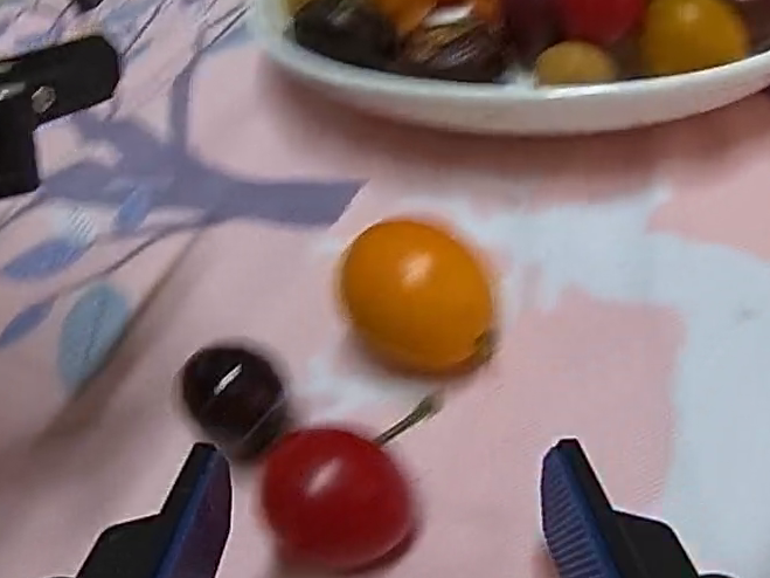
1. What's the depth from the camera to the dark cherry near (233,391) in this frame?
Roughly 15.7 centimetres.
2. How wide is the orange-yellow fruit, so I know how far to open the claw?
About 3.8 centimetres, judging by the image.
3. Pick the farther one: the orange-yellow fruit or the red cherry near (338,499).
the orange-yellow fruit
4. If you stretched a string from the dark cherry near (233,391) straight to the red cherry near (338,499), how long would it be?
The distance is about 4.0 centimetres.
